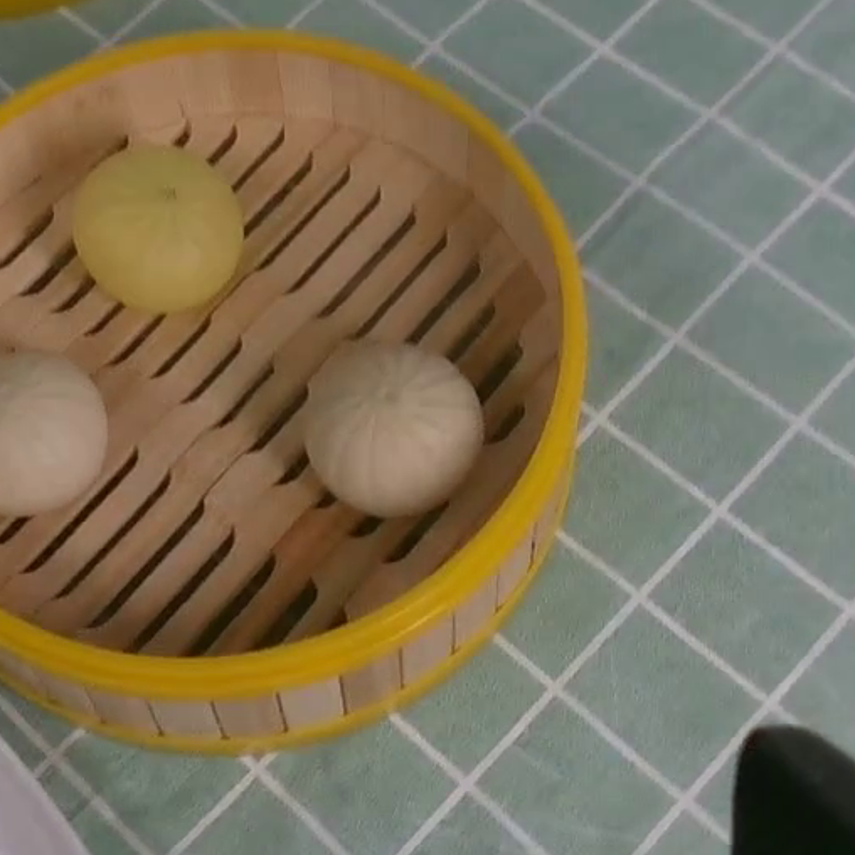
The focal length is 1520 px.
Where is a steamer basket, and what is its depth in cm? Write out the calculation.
Position in the image: (216, 615)
Opposite edges: (213, 34), (213, 749)
Size in pixels = 749 - 34 = 715 px
Real size ≈ 23.6 cm
Distance = focal length × real size / size in pixels = 1520 × 23.6 / 715 = 50.2 cm
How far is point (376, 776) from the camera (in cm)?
45.5
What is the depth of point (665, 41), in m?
0.574
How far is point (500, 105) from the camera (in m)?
0.567
